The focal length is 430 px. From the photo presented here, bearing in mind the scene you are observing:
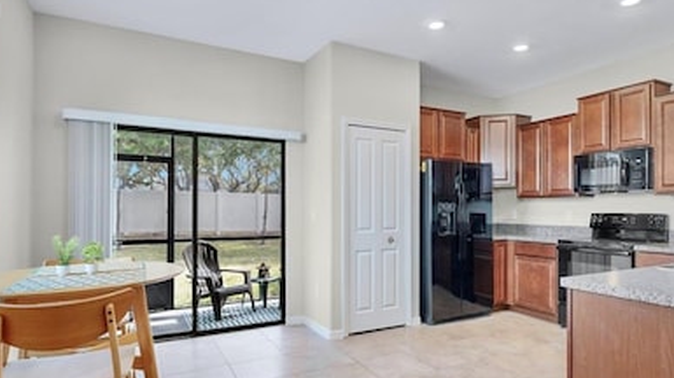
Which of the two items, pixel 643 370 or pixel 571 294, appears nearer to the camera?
pixel 643 370

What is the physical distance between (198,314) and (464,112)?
3924 mm

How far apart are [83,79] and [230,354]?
2608 mm

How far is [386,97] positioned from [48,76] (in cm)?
288

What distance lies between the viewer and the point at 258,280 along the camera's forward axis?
4.60 meters

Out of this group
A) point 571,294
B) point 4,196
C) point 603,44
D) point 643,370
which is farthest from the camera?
point 603,44

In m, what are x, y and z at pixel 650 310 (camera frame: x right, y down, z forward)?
(1.21, 0.47, 1.51)

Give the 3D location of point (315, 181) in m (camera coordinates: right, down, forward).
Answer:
(-0.18, -0.07, 4.39)

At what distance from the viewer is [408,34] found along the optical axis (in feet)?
12.6

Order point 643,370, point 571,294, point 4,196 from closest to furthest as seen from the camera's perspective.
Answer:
point 643,370, point 571,294, point 4,196

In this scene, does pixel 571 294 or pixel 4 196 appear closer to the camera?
pixel 571 294

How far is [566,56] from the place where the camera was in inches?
168

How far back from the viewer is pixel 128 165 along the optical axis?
4135 millimetres

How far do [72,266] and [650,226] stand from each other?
4.77 meters

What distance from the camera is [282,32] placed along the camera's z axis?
3.91 metres

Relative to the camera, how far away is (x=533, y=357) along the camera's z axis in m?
3.31

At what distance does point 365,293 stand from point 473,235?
1425 mm

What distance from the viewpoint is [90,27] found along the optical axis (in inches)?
153

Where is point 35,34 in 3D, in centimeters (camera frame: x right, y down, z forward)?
(-236, -122, 372)

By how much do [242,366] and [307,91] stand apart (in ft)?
9.01

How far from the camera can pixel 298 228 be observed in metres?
4.63

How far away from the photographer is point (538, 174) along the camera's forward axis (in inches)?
193

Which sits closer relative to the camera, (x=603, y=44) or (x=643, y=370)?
(x=643, y=370)
